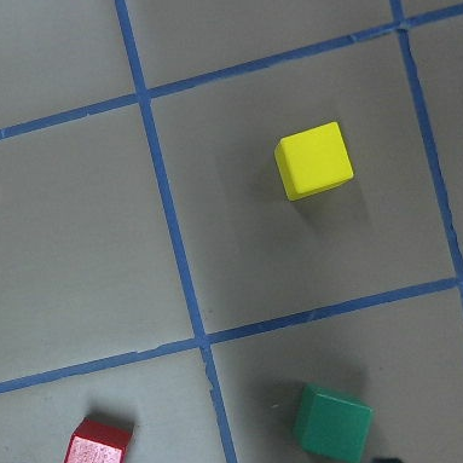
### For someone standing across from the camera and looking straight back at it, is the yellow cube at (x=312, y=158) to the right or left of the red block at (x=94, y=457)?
Left

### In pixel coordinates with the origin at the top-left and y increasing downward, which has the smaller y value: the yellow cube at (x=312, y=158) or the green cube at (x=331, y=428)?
The yellow cube

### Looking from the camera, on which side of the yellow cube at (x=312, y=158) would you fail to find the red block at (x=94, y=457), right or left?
Right

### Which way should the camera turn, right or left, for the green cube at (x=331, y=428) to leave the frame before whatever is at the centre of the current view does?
Left

